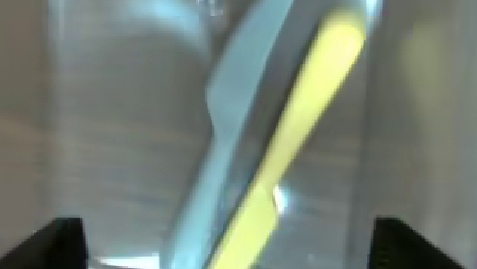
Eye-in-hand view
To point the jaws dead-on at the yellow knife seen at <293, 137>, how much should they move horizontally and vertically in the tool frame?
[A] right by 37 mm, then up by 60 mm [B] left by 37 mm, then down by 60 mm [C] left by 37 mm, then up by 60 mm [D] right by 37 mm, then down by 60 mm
D

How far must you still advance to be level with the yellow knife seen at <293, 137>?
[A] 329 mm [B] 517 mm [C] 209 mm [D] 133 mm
D

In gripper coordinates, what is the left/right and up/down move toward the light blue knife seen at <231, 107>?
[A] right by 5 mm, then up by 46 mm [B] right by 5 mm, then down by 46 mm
B

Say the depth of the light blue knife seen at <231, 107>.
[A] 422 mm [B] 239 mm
B

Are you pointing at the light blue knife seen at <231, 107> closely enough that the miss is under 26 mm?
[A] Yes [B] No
B

